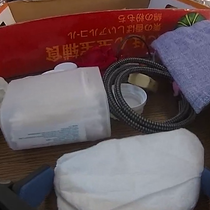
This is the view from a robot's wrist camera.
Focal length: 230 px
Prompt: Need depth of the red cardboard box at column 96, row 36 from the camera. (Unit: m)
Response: 0.278 metres

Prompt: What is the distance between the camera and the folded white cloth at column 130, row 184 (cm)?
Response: 13.2 centimetres

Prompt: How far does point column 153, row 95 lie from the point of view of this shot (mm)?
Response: 239 millimetres

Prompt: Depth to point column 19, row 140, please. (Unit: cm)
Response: 16.7 centimetres

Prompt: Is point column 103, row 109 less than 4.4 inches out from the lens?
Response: no

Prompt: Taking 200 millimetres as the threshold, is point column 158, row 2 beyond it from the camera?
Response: yes

